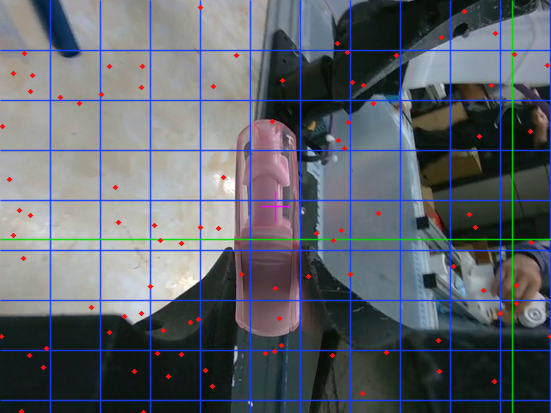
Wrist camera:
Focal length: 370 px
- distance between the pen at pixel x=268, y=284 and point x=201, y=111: 229 millimetres.
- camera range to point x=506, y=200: 3888 millimetres.
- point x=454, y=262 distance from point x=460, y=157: 3011 millimetres.
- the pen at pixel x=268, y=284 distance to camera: 134 millimetres.
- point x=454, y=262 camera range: 927 millimetres.
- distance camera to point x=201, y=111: 324 millimetres.
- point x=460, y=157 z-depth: 3563 millimetres.
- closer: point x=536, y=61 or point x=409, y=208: Point x=536, y=61.
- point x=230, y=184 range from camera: 332 millimetres.
